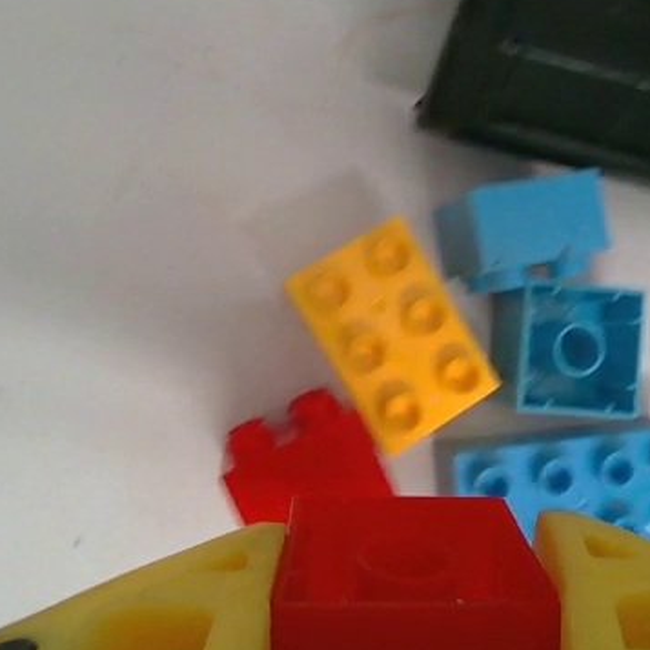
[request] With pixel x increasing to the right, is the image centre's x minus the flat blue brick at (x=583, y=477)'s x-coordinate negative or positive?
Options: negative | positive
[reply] negative
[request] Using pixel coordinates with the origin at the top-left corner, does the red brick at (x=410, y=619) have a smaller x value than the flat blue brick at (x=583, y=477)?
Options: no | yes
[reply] yes
